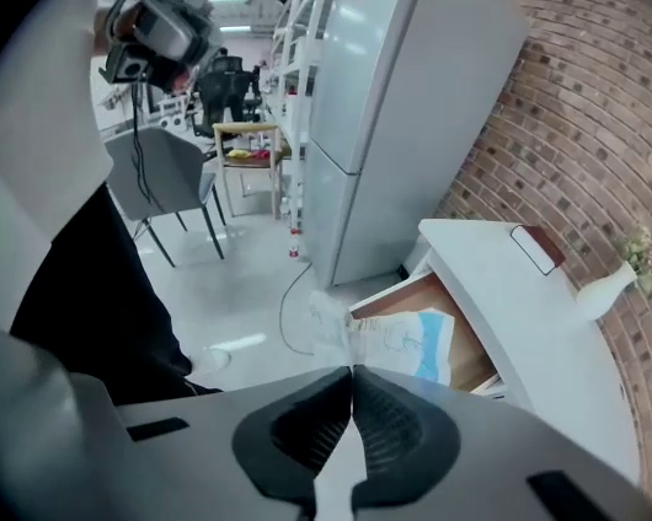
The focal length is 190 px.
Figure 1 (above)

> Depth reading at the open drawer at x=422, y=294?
50.4 centimeters
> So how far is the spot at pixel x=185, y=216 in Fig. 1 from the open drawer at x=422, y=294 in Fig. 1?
180.5 centimeters
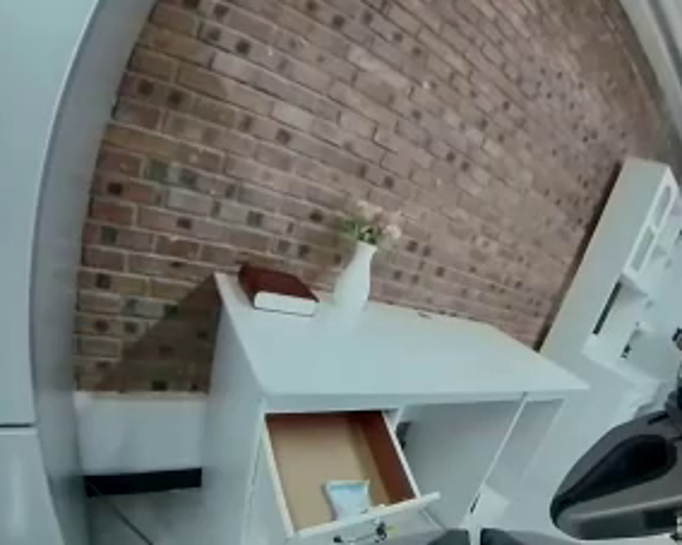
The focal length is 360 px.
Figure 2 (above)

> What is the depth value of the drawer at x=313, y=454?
80.2 centimeters
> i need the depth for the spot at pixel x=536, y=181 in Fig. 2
161.1 centimeters
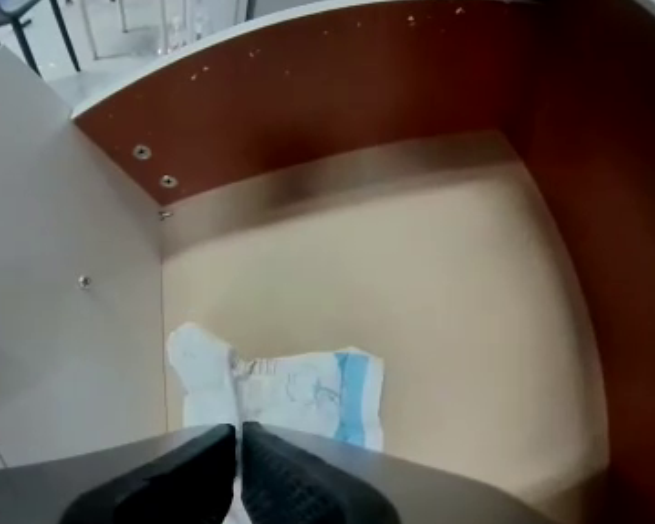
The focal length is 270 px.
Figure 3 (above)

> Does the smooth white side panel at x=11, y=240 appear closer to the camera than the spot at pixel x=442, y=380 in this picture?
yes
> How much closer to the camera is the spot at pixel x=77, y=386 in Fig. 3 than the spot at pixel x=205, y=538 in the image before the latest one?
95.6 centimeters
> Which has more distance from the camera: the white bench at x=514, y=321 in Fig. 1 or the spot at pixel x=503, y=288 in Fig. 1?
the spot at pixel x=503, y=288 in Fig. 1
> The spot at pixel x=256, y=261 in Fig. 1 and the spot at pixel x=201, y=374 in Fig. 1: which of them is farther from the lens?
the spot at pixel x=256, y=261 in Fig. 1
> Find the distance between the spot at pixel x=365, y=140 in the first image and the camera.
51.3 centimeters
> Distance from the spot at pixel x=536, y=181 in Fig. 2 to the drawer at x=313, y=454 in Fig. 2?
156.9 centimeters
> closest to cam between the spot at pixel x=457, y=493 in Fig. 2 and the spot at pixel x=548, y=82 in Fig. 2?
the spot at pixel x=457, y=493 in Fig. 2
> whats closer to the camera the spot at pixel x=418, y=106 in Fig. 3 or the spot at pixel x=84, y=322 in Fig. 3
the spot at pixel x=84, y=322 in Fig. 3
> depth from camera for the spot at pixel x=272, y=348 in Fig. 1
87.9 centimeters
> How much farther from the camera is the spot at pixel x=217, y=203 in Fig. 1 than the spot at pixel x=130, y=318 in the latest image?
108.7 centimeters
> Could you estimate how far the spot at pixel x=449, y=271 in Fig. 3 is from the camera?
18.5 centimeters
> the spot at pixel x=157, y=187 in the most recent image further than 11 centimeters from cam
yes
